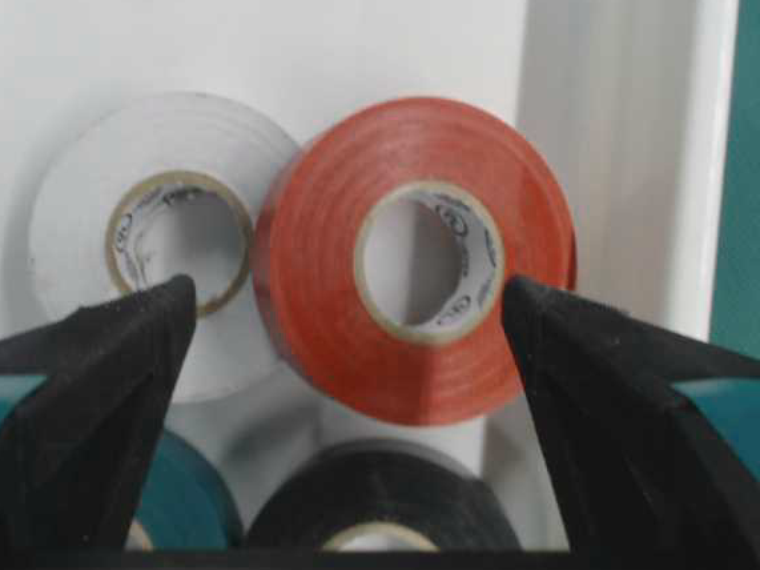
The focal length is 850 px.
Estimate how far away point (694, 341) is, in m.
0.118
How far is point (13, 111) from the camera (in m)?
0.231
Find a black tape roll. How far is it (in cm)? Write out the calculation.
Location: (403, 492)
Edge pixels: (273, 495), (494, 495)
Apparent size = 494 - 273 = 221 px
True size ~ 5.2 cm
Depth = focal length * true size / apparent size = 850 * 5.2 / 221 = 20.0 cm
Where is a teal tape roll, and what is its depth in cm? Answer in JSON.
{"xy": [188, 509], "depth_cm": 20.4}
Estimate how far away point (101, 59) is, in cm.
23.0
